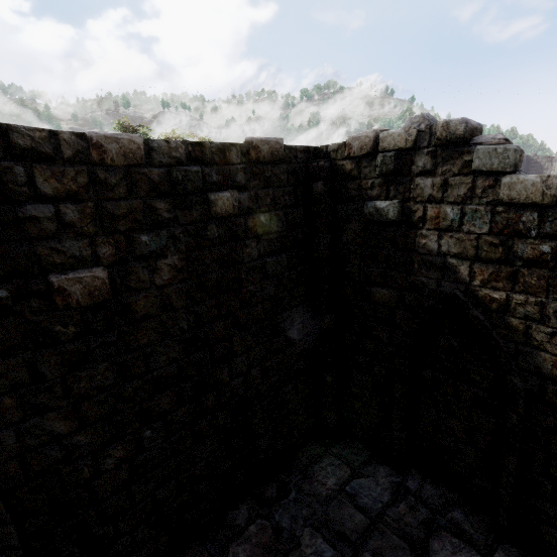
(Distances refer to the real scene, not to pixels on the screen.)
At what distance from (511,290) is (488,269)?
0.41 metres

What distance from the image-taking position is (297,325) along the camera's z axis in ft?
23.1

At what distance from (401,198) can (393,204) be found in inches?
7.3

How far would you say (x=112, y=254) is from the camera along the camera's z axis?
13.4ft

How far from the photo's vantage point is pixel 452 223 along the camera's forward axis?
5.19 metres

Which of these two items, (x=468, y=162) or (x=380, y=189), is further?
(x=380, y=189)

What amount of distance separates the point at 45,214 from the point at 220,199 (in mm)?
2271

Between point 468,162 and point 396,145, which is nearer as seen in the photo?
point 468,162

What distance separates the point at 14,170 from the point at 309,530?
719cm

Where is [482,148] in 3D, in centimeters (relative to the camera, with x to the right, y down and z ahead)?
(299, -191, 464)

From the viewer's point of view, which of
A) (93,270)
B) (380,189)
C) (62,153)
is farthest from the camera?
(380,189)

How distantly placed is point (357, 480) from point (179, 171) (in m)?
6.95

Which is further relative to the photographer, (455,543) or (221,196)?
(455,543)

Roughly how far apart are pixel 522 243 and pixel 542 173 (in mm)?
51687

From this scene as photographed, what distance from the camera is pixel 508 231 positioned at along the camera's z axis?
4701 millimetres

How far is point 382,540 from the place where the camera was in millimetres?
5872

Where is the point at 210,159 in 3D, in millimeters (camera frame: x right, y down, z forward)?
(-1035, -1807, 4824)

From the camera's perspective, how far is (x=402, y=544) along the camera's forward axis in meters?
5.79

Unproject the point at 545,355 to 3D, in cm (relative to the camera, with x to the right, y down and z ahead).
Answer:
(390, 111, 473)

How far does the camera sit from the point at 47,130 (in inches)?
133

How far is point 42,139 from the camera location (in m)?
3.38

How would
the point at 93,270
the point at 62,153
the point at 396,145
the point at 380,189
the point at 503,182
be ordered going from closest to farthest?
the point at 62,153, the point at 93,270, the point at 503,182, the point at 396,145, the point at 380,189

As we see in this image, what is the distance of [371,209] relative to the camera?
6022 millimetres
